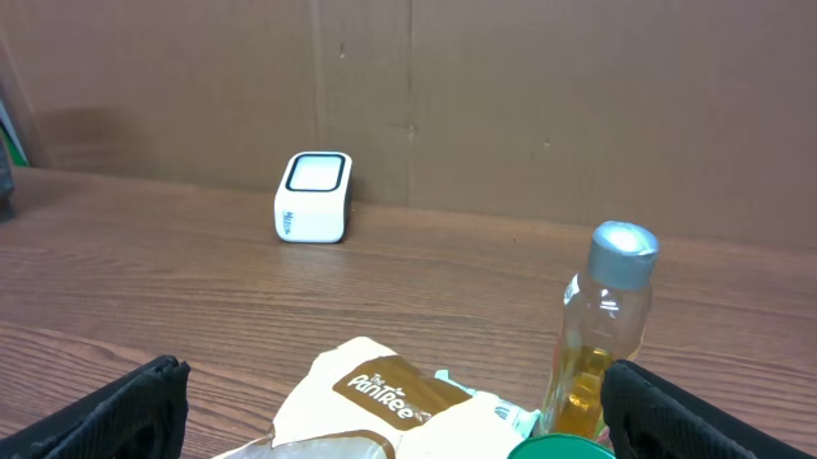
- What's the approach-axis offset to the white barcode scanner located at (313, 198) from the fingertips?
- approximately 0.419 meters
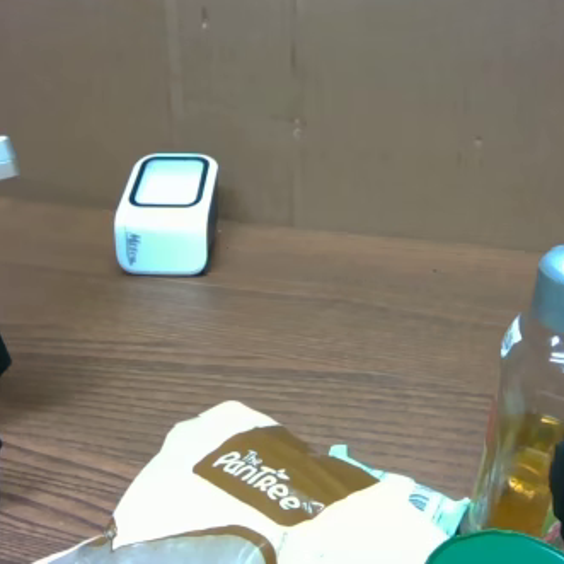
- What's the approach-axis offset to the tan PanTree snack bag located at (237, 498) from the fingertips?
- approximately 0.103 meters
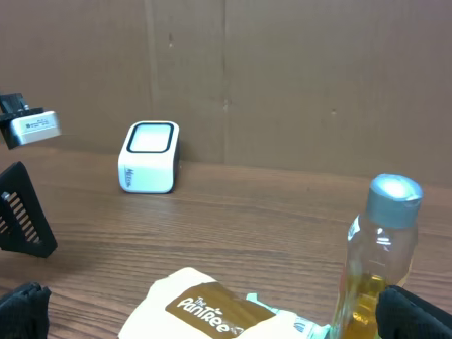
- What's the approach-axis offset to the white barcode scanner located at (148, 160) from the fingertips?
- approximately 0.415 meters
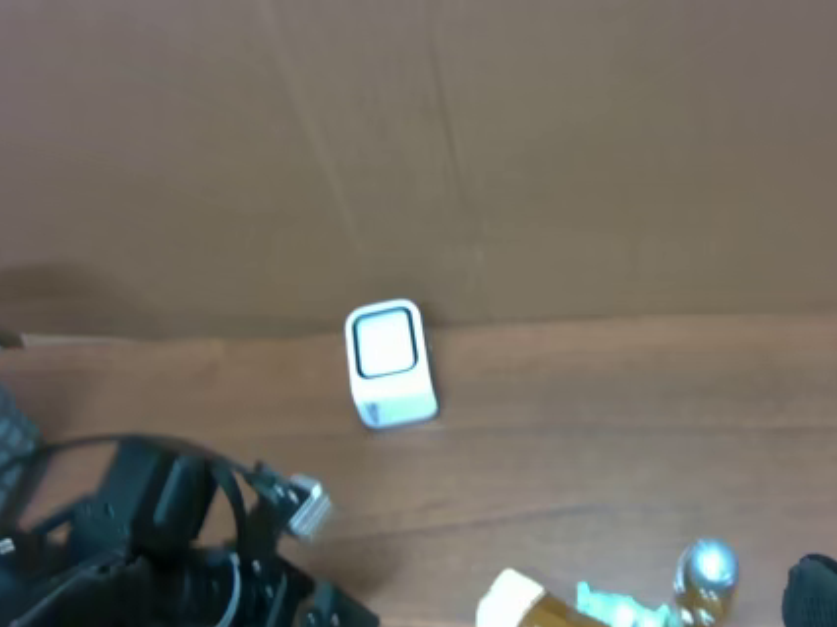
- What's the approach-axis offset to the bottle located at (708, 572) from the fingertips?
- approximately 0.255 meters
